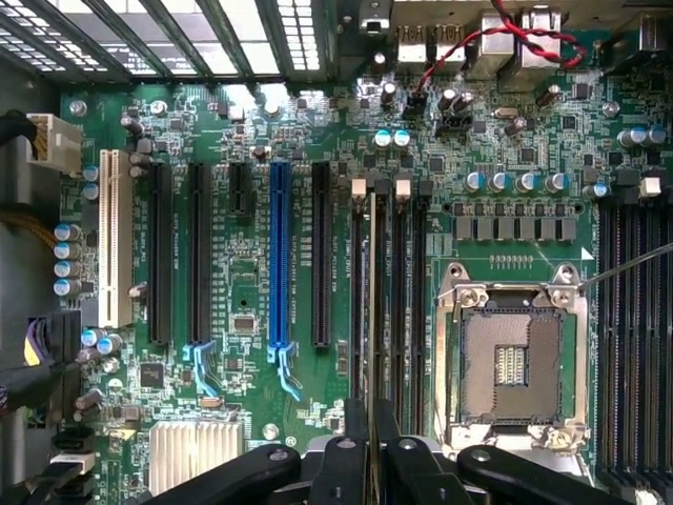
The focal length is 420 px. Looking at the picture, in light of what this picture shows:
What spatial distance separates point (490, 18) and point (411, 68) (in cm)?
4.0

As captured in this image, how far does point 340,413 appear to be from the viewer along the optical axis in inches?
8.27

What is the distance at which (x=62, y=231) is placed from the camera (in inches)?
7.96

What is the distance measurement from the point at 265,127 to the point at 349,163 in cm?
4.7

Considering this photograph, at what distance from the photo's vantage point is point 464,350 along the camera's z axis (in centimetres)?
20.7

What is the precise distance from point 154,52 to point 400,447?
18.8 centimetres

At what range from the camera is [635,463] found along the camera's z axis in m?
0.206

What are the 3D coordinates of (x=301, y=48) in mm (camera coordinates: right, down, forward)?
(-15, -90, 177)

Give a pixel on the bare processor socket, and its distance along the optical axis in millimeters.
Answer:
[512, 363], 208 millimeters

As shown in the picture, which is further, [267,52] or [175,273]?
[175,273]

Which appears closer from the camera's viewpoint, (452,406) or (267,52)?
(267,52)

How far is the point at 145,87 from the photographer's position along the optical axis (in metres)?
0.211

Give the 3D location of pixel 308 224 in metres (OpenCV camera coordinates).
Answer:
(-0.014, -0.017, 0.210)

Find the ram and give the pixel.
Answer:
(372,294)

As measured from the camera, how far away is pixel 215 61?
0.193 meters

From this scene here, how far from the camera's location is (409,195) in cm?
18.9

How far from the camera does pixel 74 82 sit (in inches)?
8.26

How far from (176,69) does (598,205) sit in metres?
0.220
